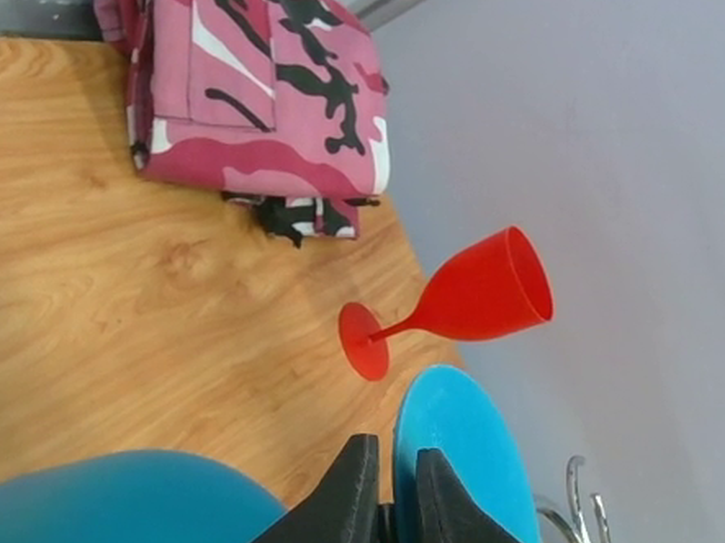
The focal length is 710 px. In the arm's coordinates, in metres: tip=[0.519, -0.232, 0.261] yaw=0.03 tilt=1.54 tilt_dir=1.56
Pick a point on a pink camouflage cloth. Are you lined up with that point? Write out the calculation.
Pink camouflage cloth: pixel (257, 84)
Going straight down, the gripper lands at: (161, 530)
Offset right in the picture ~ 0.054 m
Offset up in the picture ~ 0.369 m
Picture right, in the arm's axes = (cos(yaw), sin(yaw)) = (cos(0.03), sin(0.03)) = (1.000, 0.030)
Picture up, in the arm's axes = (-sin(yaw), cos(yaw)) = (-0.030, 1.000)
Move = offset right * picture right + offset up * picture up = 0.054 * (1.000, 0.030) + 0.369 * (-0.030, 1.000) = (0.043, 0.371) m
New position = tip + move = (0.519, -0.232) + (0.043, 0.371) = (0.562, 0.139) m
Length of the move = sqrt(0.043**2 + 0.371**2) = 0.373 m
Lined up (within 0.02 m)? 0.373 >= 0.02, so no
